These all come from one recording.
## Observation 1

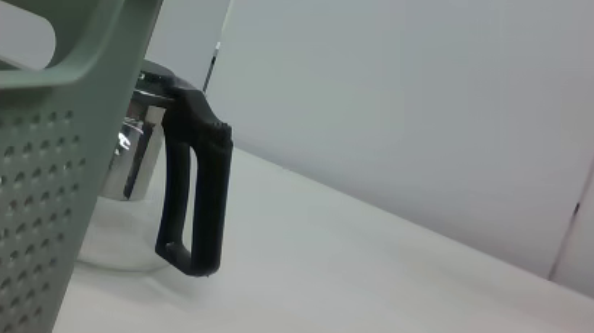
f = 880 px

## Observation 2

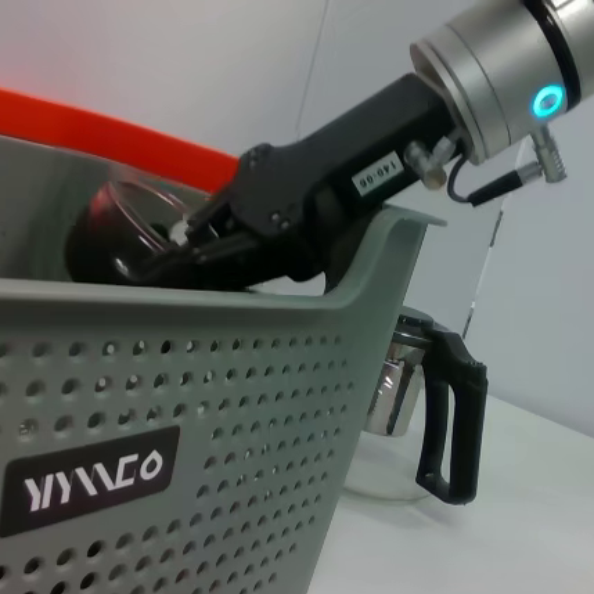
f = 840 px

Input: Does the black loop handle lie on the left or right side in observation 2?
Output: right
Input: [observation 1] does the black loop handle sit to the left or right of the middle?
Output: left
